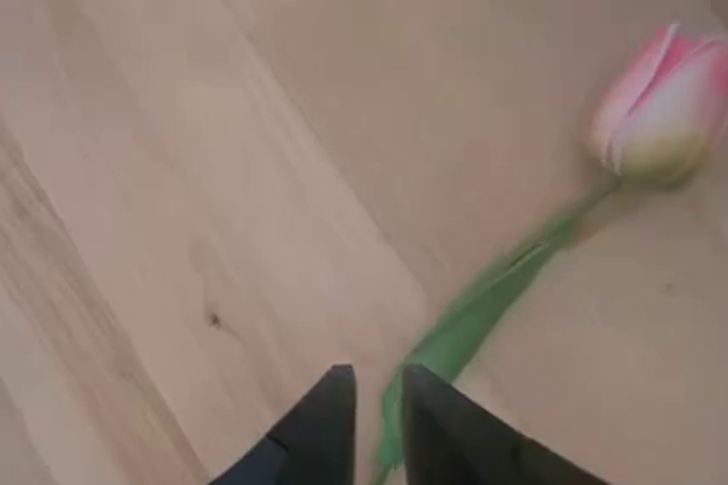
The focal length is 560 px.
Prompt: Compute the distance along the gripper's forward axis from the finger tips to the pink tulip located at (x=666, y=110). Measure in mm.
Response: 85

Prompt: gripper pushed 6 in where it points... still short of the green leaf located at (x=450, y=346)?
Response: no

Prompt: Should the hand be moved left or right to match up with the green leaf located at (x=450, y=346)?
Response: right

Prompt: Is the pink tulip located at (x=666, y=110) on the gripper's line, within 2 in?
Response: no

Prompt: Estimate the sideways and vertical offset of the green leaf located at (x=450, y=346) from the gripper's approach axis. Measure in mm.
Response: 31 right, 23 down

